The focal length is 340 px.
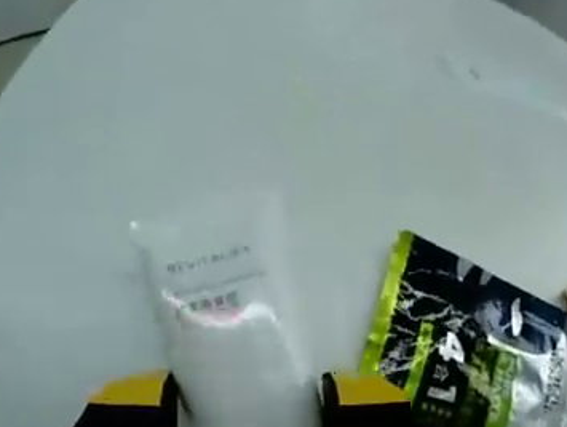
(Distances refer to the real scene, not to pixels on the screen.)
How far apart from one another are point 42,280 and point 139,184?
76mm

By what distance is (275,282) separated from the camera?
0.16 meters

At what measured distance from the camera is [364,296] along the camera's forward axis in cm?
16.0

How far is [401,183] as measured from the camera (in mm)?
206

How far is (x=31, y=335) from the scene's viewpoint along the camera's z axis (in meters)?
0.12

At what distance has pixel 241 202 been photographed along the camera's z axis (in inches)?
7.09

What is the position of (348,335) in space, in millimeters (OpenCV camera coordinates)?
(32, 56, 148)

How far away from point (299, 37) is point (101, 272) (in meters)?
0.27

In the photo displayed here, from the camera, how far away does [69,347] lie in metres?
0.12

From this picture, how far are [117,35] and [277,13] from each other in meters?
0.17

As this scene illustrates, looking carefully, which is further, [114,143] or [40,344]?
[114,143]

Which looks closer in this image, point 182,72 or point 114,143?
point 114,143

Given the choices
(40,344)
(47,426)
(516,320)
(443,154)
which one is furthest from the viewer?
(443,154)

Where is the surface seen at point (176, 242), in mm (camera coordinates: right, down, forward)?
(-53, 14, 161)

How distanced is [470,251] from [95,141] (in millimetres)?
247

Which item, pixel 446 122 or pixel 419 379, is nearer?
pixel 419 379

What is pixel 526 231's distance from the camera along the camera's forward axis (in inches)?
8.08

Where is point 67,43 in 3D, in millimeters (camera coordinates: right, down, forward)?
(-213, -180, 263)

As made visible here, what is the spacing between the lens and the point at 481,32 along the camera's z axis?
44.9 centimetres

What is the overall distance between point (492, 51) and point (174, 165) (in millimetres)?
496

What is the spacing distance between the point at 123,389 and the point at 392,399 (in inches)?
3.16

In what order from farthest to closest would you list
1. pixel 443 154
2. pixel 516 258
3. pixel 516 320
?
pixel 443 154, pixel 516 258, pixel 516 320

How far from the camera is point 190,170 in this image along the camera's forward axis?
0.19 metres
